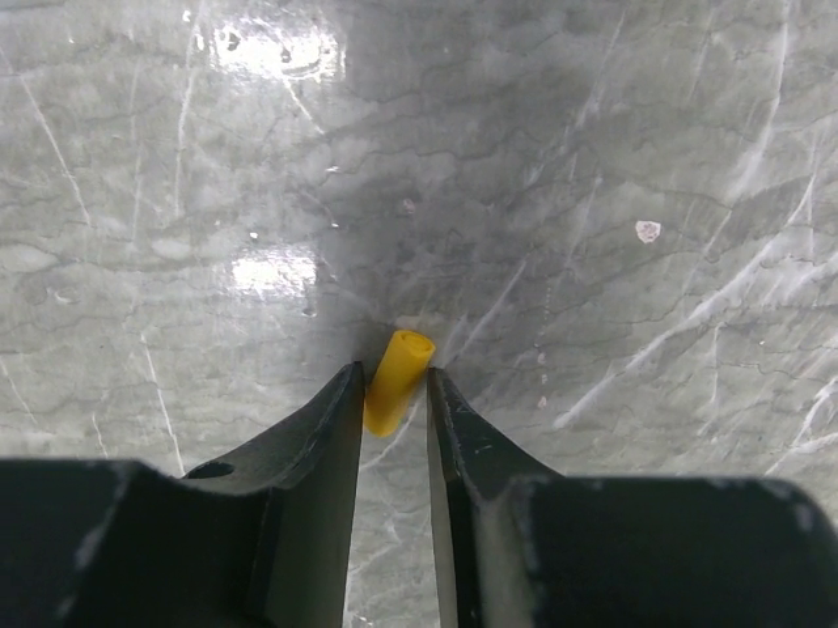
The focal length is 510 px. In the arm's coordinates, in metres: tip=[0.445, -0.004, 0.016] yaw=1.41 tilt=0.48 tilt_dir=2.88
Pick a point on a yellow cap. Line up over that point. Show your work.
Yellow cap: at (396, 380)
Where the gripper would land: (396, 378)
Offset right in the image ≈ 0.000 m
Offset up in the image ≈ 0.001 m
Image right, in the arm's axes = (cos(yaw), sin(yaw)) = (cos(1.41), sin(1.41)) = (0.160, 0.987)
Image up, in the arm's axes = (-sin(yaw), cos(yaw)) = (-0.987, 0.160)
Move = offset right × image right + offset up × image up = 0.000 × (0.160, 0.987) + 0.001 × (-0.987, 0.160) = (-0.001, 0.000) m
Target = tip + move = (0.445, -0.004) + (-0.001, 0.000) = (0.444, -0.004) m
Length of the move = √((-0.001)² + 0.000²) = 0.001 m
Lined up to begin with (within 0.02 m)? 0.001 < 0.02, so yes
